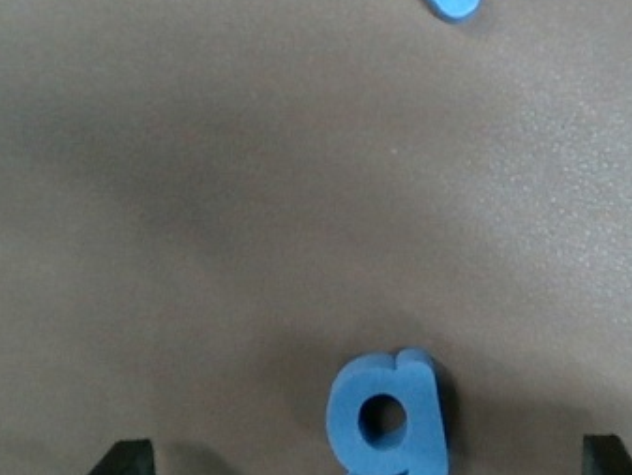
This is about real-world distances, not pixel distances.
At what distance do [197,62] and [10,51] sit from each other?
39 mm

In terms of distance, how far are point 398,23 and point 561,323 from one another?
0.234 feet

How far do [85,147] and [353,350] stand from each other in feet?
0.229

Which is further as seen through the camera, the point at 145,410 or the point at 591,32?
the point at 145,410

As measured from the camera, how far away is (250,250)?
155mm

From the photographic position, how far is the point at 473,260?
150 millimetres

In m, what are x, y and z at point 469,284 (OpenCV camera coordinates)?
(0.032, 0.010, 0.150)

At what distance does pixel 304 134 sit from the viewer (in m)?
0.151

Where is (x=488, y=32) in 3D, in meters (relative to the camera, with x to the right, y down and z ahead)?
(0.035, -0.042, 0.143)

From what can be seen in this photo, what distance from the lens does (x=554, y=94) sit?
0.469 ft

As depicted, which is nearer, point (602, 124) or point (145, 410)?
point (602, 124)

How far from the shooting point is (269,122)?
15.1 centimetres

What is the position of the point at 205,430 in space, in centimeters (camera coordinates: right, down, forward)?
(-2.3, 4.1, 16.2)

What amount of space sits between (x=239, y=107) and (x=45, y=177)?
43 mm

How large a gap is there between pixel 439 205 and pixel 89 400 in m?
0.085

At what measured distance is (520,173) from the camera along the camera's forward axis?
0.146 m

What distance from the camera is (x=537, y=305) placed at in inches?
5.86

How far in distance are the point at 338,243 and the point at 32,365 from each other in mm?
70

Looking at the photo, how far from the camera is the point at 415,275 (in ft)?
0.497

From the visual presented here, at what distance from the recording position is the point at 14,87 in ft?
0.516
